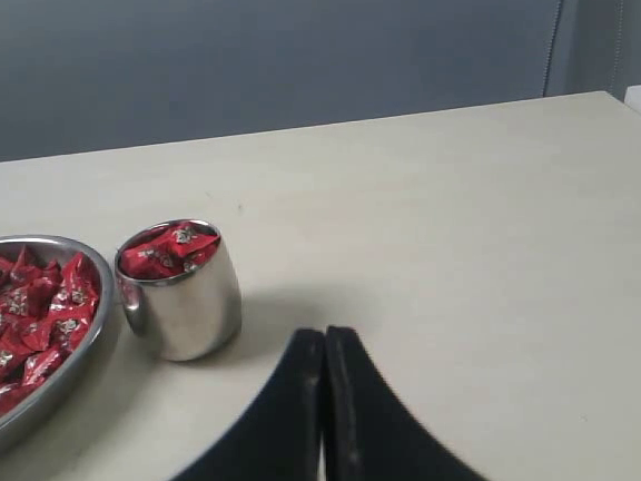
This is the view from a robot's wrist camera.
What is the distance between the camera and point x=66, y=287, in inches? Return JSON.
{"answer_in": 16.6}
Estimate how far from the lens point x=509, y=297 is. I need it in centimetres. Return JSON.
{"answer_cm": 38.9}
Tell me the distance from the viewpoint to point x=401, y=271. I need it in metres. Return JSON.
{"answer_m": 0.424}
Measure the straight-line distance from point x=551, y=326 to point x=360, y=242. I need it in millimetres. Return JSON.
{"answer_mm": 163}
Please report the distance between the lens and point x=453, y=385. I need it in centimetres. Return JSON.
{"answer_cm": 33.4}
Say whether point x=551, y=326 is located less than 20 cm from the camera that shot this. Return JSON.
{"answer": false}
